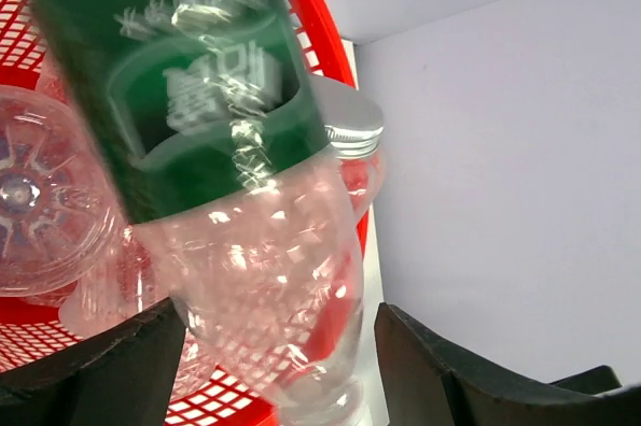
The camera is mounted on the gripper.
The off-center distance of the bottle seen at (192, 91) from the gripper centerline is 2.0 centimeters to the left.
Along where the gripper points, the separation between its tips and the bottle seen at (192, 91) is 1.7 centimeters.
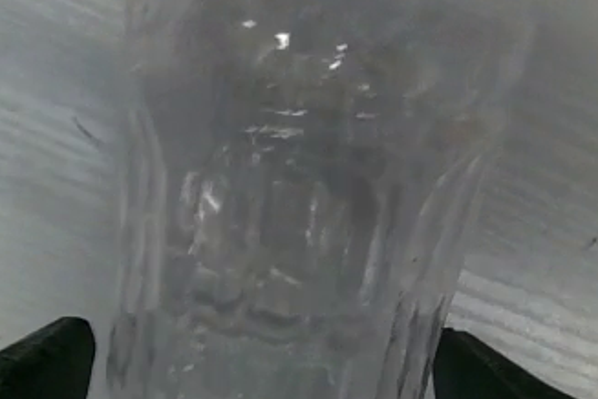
The off-center distance of the bottle seen at (322, 79) from the gripper centerline is 1.2 centimeters to the right.
Along where the gripper points, the separation between its tips and the bottle seen at (322, 79) is 3.4 centimeters.
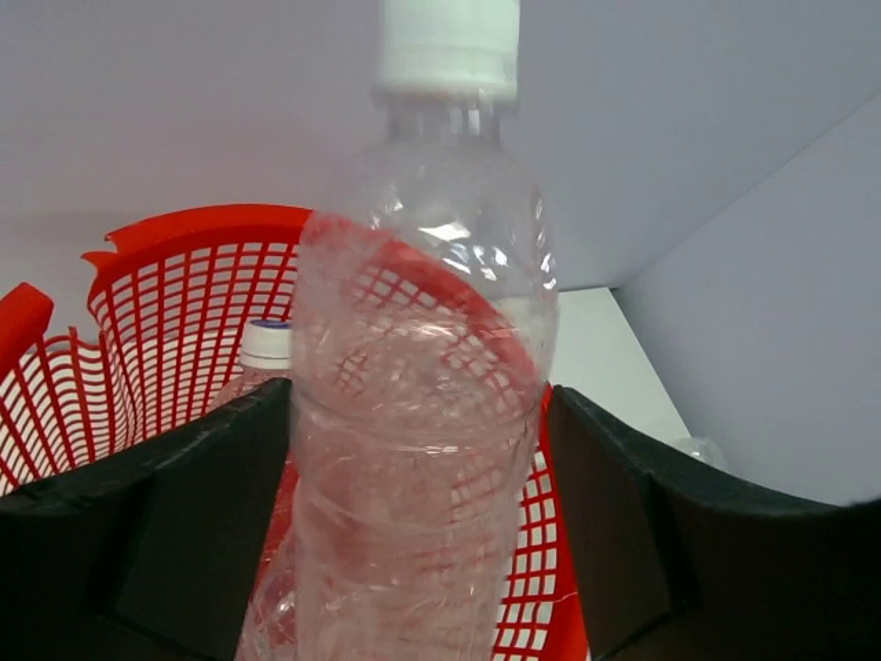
Along where the gripper points, the separation between its tips and the bottle seen at (423, 324) is 1.5 centimeters.
